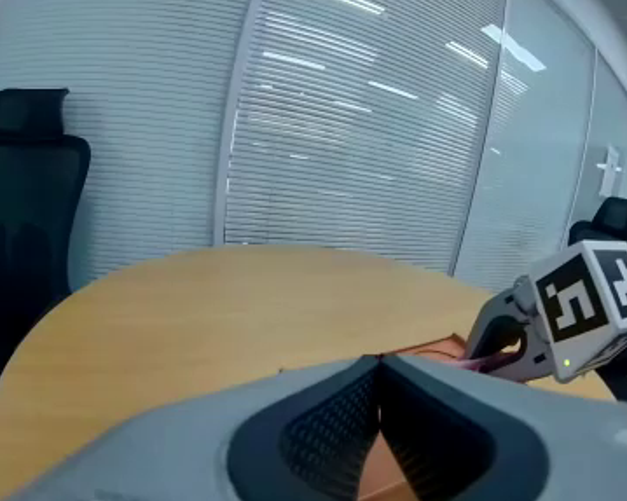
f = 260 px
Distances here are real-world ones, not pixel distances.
Query: Distance, point column 547, row 23 to point column 381, row 227? Tell me briefly.
Result: About 1711 mm apart.
Query: Looking at this photo, is point column 311, row 82 or point column 578, row 178 farther from where the picture was taken? Answer in a sentence.
Result: That's point column 578, row 178.
Query: By what amount is point column 446, row 208 deeper than point column 278, row 34? Tell me briefly.
Result: About 357 mm further away.
Query: If I'm looking through this camera, how far away is point column 381, row 227? Tell me briefly.
Result: Looks like 1091 mm.
Query: For this image, determine the depth of point column 547, row 23. Tell me briefly.
Result: 853 mm.
Query: Depth to point column 538, row 250, please. Tell me briefly.
Result: 1395 mm, roughly.
Query: What's the 3D distance point column 311, row 82 to point column 578, row 178? Tell me briefly.
Result: Straight line: 2046 mm.
